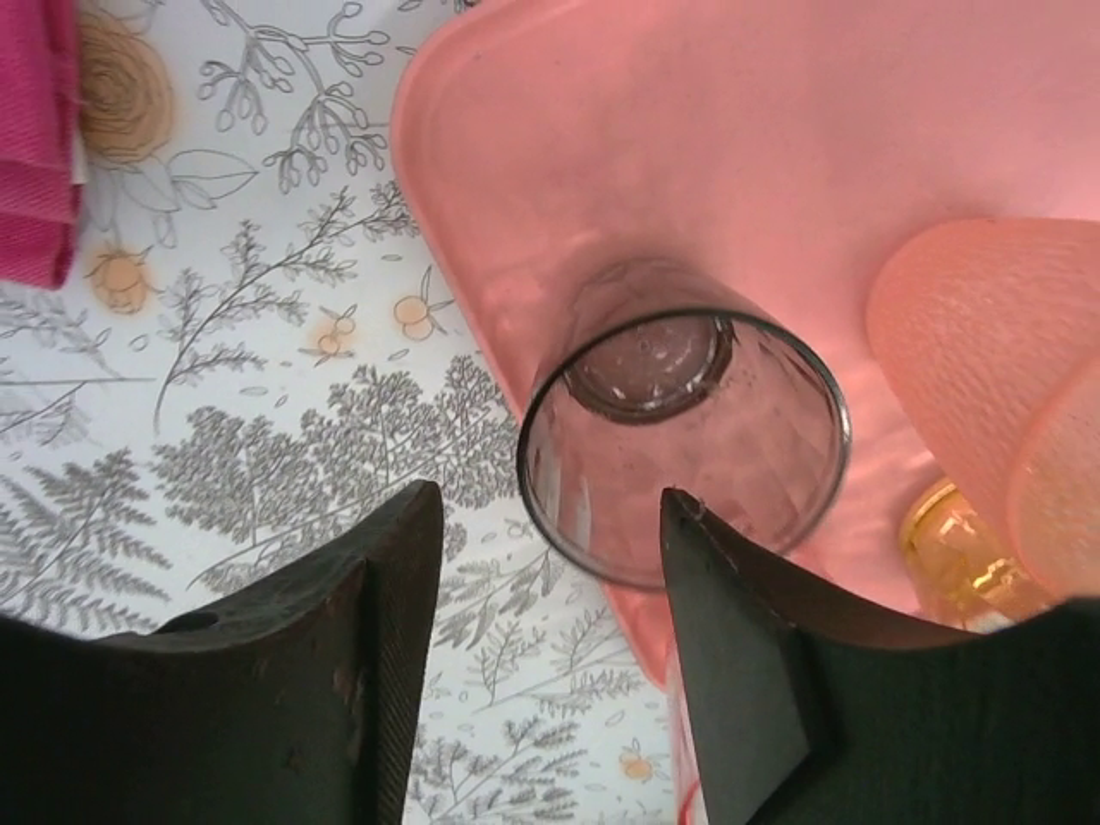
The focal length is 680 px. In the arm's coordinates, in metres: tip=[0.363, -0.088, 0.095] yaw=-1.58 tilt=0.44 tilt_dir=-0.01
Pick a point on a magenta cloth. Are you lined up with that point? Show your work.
Magenta cloth: at (40, 43)
Going straight down, the gripper lands at: (549, 481)
Error right in the image ≈ -0.120 m
Error up in the image ≈ 0.094 m
Image right, in the arm's axes = (cos(yaw), sin(yaw)) = (cos(-1.58), sin(-1.58)) = (-0.009, -1.000)
Image up, in the arm's axes = (-sin(yaw), cos(yaw)) = (1.000, -0.009)
Move = error right × image right + error up × image up = -0.120 × (-0.009, -1.000) + 0.094 × (1.000, -0.009) = (0.095, 0.119) m
Goal = tip + move = (0.363, -0.088) + (0.095, 0.119) = (0.458, 0.031) m
Length of the move = √(0.095² + 0.119²) = 0.152 m
Lined up (within 0.02 m)? 0.152 ≥ 0.02, so no
